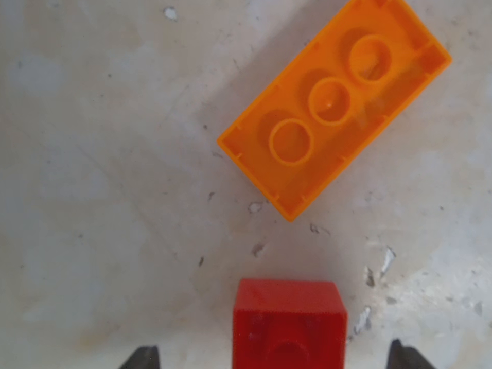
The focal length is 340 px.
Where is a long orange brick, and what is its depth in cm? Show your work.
Pixel: (333, 95)
Opposite edges: (251, 180), (415, 15)
Size in the image = √((415 - 251)² + (180 - 15)²) = 233 px
Real size ≈ 6.1 cm
Depth = focal length · real size / size in the image = 340 · 6.1 / 233 = 8.9 cm
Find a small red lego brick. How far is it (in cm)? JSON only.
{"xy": [285, 350], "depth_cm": 9.7}
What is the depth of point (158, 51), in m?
0.11
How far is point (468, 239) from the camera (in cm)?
11.2
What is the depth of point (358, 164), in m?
0.11
